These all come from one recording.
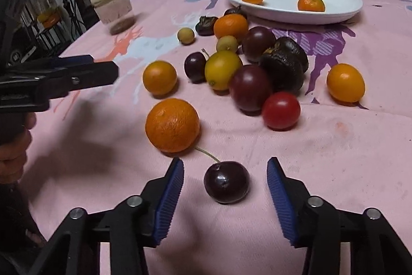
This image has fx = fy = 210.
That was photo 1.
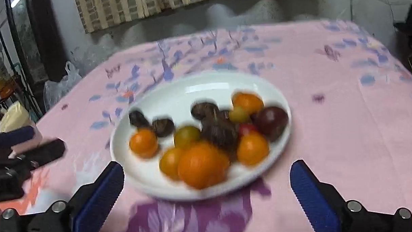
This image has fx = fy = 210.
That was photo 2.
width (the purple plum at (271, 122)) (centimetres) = 3.7
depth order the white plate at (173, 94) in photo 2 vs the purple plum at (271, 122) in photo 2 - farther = white plate
